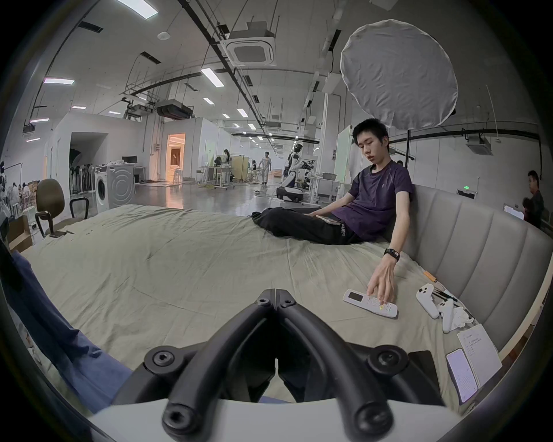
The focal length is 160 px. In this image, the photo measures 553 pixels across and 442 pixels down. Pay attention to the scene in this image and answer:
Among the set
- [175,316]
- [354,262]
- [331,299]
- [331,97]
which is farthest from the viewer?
[331,97]

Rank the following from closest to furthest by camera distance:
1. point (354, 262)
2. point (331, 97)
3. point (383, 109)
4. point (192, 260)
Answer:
point (192, 260)
point (354, 262)
point (383, 109)
point (331, 97)

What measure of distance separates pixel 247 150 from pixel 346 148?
413.6cm

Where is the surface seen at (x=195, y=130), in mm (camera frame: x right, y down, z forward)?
(-3285, -3715, 5481)

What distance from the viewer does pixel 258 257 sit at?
1.873 feet

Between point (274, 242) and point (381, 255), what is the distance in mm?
500

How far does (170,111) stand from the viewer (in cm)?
454.1

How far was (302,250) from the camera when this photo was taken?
65.6 cm

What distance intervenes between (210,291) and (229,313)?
90mm

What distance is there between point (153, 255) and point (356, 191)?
3.608ft

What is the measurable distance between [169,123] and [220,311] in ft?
26.145

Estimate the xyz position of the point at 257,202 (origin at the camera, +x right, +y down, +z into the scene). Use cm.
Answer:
(-46.4, -46.8, 395.8)

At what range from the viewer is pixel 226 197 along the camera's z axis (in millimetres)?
4169

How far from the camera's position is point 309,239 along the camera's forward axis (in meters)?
0.757

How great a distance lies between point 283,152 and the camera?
6.154 meters

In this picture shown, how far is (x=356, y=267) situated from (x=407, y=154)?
1.227m

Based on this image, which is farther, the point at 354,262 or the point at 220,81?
the point at 220,81

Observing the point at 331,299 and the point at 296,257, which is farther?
the point at 296,257

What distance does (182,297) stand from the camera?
1.078ft

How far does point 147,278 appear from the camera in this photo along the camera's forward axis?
352 millimetres

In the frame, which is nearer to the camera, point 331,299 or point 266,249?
point 331,299

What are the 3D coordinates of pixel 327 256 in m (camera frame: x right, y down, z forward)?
(0.201, 0.140, 0.622)

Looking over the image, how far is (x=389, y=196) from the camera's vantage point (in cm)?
70.1
